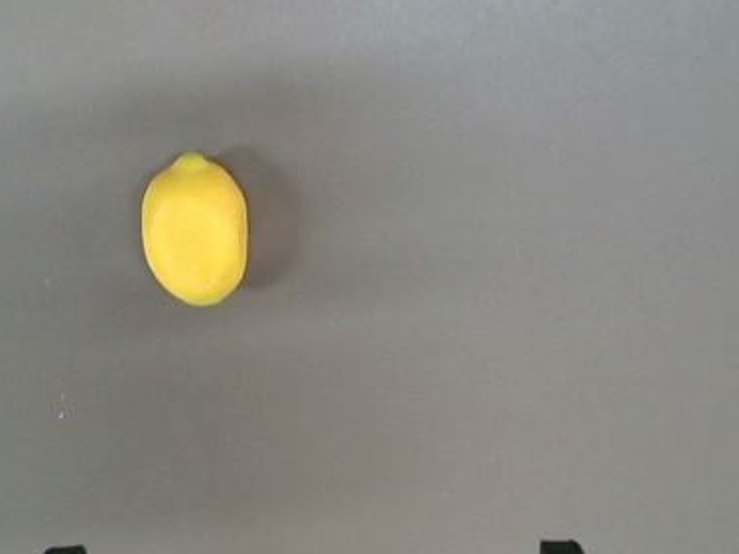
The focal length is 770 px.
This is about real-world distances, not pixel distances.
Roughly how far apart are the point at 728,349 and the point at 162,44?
0.418m

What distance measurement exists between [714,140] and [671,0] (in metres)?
0.090

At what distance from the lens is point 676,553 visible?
568mm

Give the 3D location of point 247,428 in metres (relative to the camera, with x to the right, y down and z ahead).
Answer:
(-0.086, 0.107, 0.536)

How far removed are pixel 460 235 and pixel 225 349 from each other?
17.5 cm

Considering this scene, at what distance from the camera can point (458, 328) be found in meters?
0.512

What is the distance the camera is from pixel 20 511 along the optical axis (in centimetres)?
55.7

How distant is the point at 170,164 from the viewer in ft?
1.569

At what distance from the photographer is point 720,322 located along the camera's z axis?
51.1cm

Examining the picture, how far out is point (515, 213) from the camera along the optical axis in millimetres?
488

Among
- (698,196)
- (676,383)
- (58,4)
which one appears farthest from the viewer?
(676,383)

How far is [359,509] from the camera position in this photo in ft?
1.824

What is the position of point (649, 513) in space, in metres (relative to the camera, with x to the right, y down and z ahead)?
(0.205, 0.174, 0.557)

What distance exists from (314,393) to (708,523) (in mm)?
307

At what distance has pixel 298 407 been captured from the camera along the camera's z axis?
1.740 ft

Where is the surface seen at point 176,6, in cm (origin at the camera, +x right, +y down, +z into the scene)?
(-11.4, -16.0, 44.9)

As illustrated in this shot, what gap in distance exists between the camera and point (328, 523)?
1.836 feet

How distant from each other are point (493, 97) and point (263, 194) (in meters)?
0.155

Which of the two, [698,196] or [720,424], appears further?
[720,424]

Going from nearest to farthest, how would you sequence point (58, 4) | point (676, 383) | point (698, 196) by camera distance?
point (58, 4)
point (698, 196)
point (676, 383)

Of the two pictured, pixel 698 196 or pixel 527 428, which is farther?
pixel 527 428

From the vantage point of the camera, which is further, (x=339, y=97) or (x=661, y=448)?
(x=661, y=448)

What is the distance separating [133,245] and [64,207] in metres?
0.049
